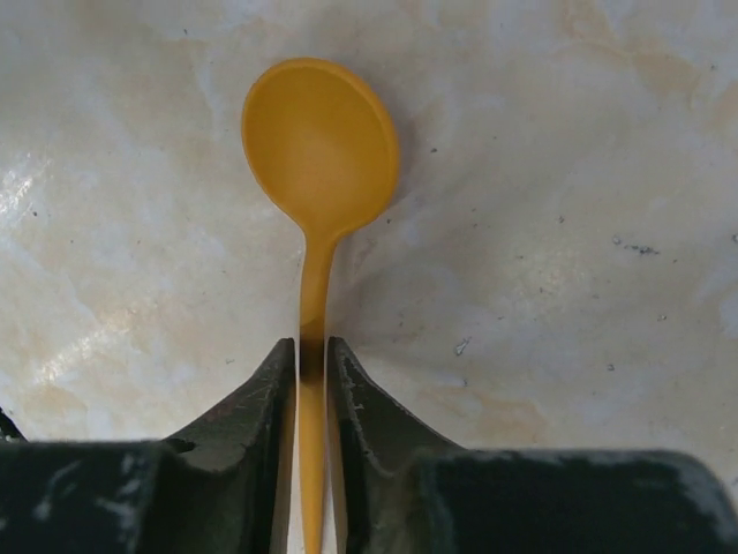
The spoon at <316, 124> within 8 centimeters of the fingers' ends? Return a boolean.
True
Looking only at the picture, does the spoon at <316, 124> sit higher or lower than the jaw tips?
Higher
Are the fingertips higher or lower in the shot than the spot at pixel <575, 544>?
Higher
